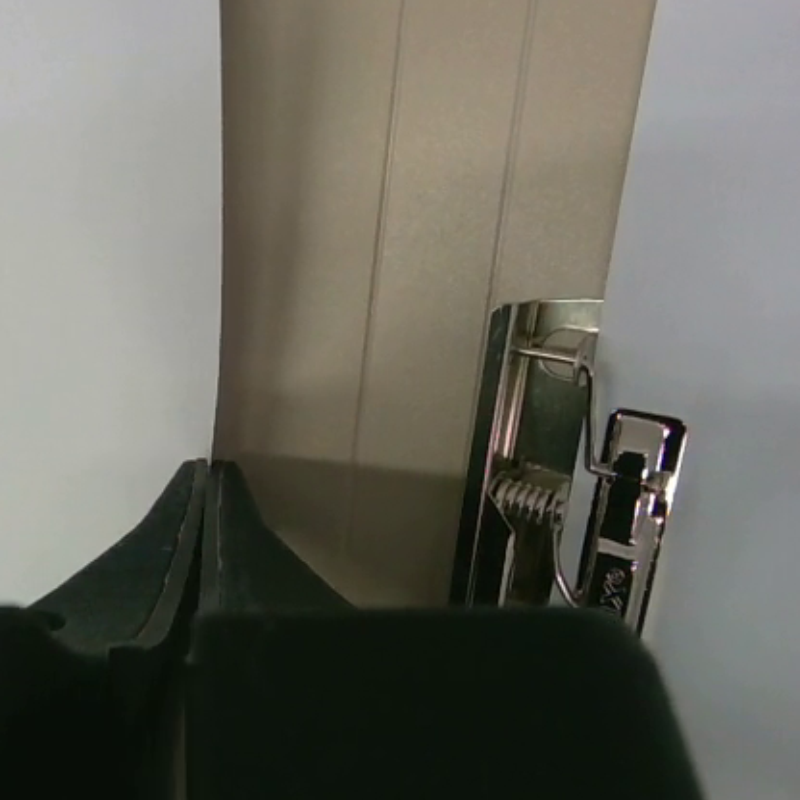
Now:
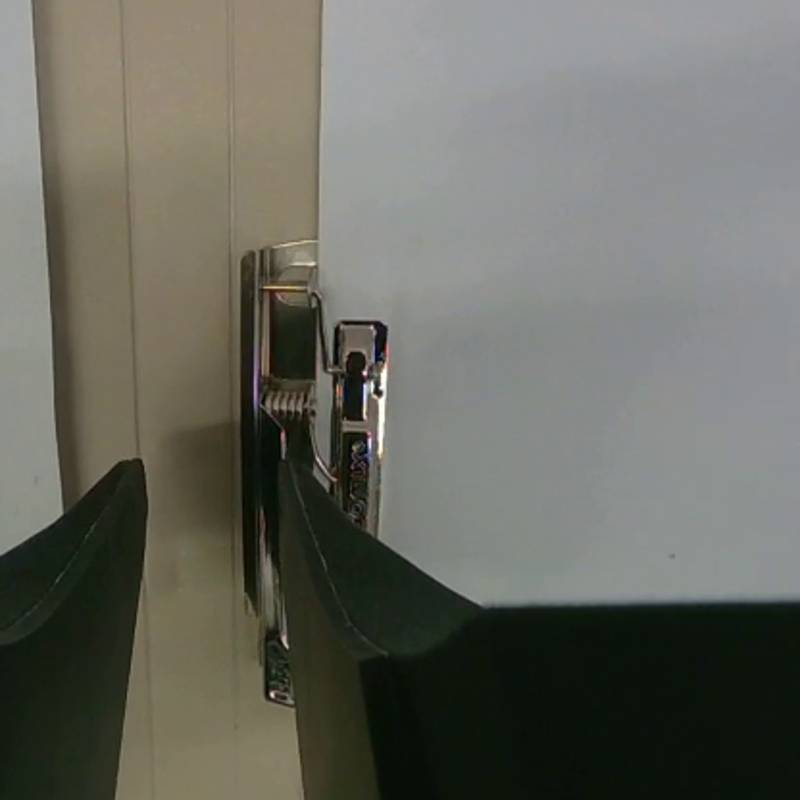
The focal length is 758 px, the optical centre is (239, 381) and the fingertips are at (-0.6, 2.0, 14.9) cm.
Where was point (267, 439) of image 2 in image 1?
[490, 538]
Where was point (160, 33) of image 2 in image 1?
[441, 37]
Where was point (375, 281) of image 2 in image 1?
[686, 365]
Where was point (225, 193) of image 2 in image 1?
[493, 233]
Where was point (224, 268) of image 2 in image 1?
[478, 318]
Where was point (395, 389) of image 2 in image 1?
[683, 511]
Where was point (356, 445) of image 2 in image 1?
[613, 573]
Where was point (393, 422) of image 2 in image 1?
[672, 553]
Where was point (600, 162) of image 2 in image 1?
out of view
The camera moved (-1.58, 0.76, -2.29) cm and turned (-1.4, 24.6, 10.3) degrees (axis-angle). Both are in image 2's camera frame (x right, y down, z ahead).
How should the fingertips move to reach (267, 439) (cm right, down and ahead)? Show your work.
Match in image 1: (490, 538)
Lens distortion: small
Without the rotation = (490, 538) rotated by (1.4, -24.6, -10.3) degrees = (178, 495)
Shift in x = 178 - 267 = -89 px
Pixels from centre = 178 - 239 = -61 px
Depth = (focal length × move right - pixels from centre × move ahead) / shift = (758 × (-1.58) - (-61) × (-2.29)) / (-89) = (-1197.64 - 139.69) / (-89) = -1337.33 / (-89) = 15.0 cm
Right of the camera = (x - centre x) × depth / focal length = (267 - 239) × 15.0 / 758 = 0.6 cm
Down from the camera = (y - centre y) × depth / focal length = (439 - 381) × 15.0 / 758 = 1.1 cm
From the fingertips = (right, down, depth) - fingertips = (0.6, 1.1, 15.0) - (-0.6, 2.0, 14.9) = (1.2, -0.9, 0.1) cm
Between the fingers? maybe
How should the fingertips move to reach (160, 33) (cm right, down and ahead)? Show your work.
Match in image 1: (441, 37)
Lens distortion: small
Without the rotation = (441, 37) rotated by (1.4, -24.6, -10.3) degrees = (44, 14)
Shift in x = 44 - 160 = -116 px
Pixels from centre = 44 - 239 = -195 px
Depth = (focal length × move right - pixels from centre × move ahead) / shift = (758 × (-1.58) - (-195) × (-2.29)) / (-116) = (-1197.64 - 446.55) / (-116) = -1644.19 / (-116) = 14.2 cm
Right of the camera = (x - centre x) × depth / focal length = (160 - 239) × 14.2 / 758 = -1.5 cm
Down from the camera = (y - centre y) × depth / focal length = (33 - 381) × 14.2 / 758 = -6.5 cm
From the fingertips = (right, down, depth) - fingertips = (-1.5, -6.5, 14.2) - (-0.6, 2.0, 14.9) = (-0.9, -8.5, -0.7) cm
Between the fingers? no
